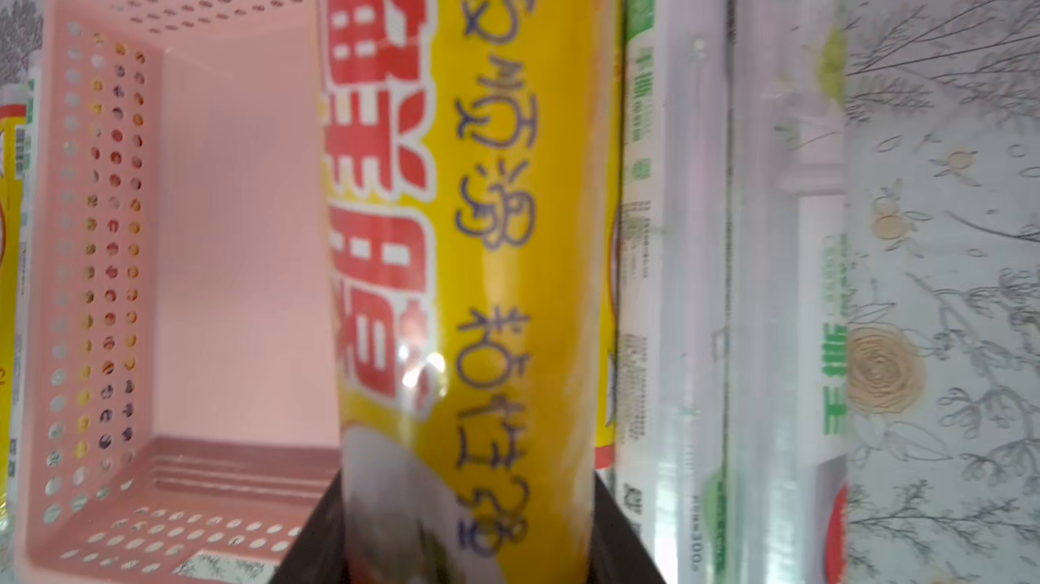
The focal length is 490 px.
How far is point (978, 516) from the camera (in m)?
0.23
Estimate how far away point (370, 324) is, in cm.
6.5
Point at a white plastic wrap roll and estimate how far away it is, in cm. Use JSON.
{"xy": [674, 28], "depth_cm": 26.1}
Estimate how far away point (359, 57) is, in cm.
6.2
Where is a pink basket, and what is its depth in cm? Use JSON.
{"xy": [181, 424], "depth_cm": 34.8}
